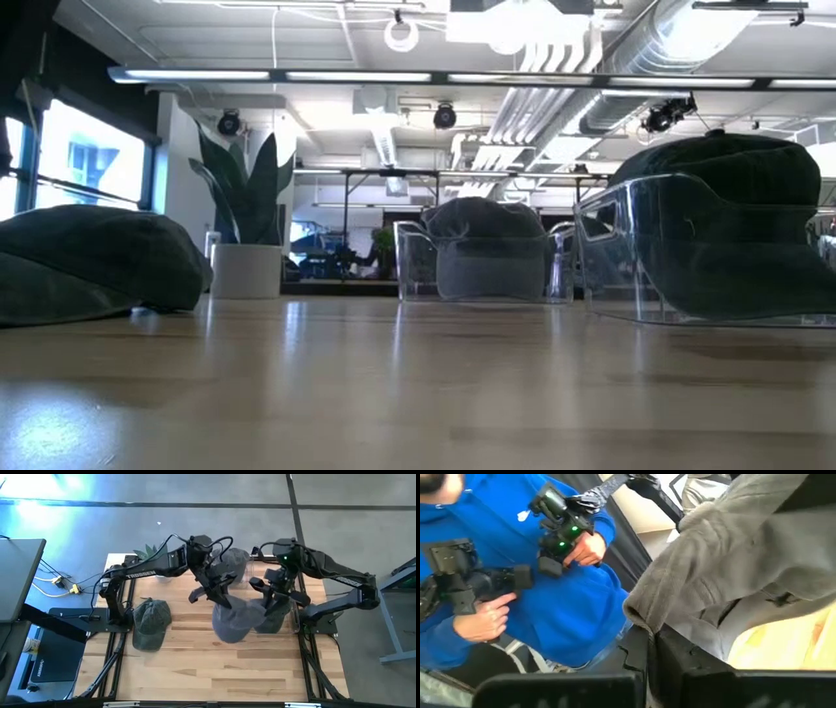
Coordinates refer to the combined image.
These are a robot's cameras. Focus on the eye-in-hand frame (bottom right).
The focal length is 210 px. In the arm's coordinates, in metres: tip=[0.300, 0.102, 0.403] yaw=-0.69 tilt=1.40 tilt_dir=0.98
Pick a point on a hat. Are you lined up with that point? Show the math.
Hat: pixel (725, 565)
Spot straight below the gripper: (650, 627)
Gap right in the image ≈ 0.050 m
Gap up in the image ≈ 0.029 m
Image right, in the arm's axes = (cos(yaw), sin(yaw)) = (cos(-0.69), sin(-0.69)) = (0.771, -0.637)
Image up, in the arm's axes = (-sin(yaw), cos(yaw)) = (0.637, 0.771)
Move = gap right × image right + gap up × image up = 0.050 × (0.771, -0.637) + 0.029 × (0.637, 0.771) = (0.057, -0.009) m
Target = tip + move = (0.300, 0.102) + (0.057, -0.009) = (0.357, 0.093) m
Length of the move = √(0.057² + (-0.009)²) = 0.058 m
Lined up (within 0.02 m)? 0.058 ≥ 0.02, so no
